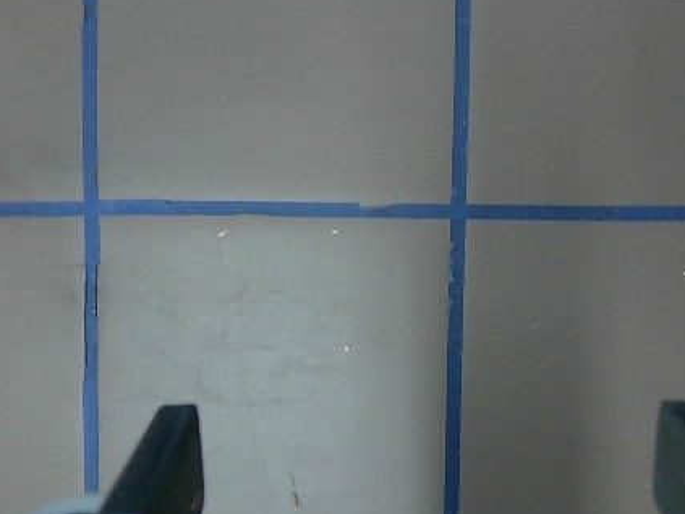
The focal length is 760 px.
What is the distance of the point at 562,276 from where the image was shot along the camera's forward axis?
1.576ft

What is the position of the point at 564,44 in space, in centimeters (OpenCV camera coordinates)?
(14.0, -13.4, 46.8)

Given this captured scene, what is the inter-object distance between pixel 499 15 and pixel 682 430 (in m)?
0.387

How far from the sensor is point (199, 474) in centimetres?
14.7

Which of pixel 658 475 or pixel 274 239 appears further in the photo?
pixel 274 239

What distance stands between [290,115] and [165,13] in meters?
0.103

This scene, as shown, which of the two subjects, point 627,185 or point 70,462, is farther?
point 70,462

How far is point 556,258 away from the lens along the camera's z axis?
0.480 m

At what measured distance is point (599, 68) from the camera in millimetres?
467

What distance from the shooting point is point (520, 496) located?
495 mm

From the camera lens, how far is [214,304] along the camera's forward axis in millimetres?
500

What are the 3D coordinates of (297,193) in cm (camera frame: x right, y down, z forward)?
(-2.9, -4.1, 49.0)

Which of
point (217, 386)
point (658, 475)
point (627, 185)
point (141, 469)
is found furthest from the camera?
point (217, 386)

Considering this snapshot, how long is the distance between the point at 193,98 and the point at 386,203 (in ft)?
0.465

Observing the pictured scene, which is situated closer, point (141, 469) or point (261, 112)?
point (141, 469)

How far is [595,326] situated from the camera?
1.580 feet

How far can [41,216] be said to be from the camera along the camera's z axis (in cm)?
50.4

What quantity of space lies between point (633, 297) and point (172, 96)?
32.3cm

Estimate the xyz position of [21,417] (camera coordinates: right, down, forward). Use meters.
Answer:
(-0.214, 0.107, 0.517)

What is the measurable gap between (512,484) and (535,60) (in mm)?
273

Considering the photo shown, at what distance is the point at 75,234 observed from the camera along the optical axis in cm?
50.4

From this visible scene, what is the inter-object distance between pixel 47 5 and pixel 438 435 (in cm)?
37.7

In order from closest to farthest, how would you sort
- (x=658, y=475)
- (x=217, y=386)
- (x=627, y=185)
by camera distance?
(x=658, y=475) < (x=627, y=185) < (x=217, y=386)
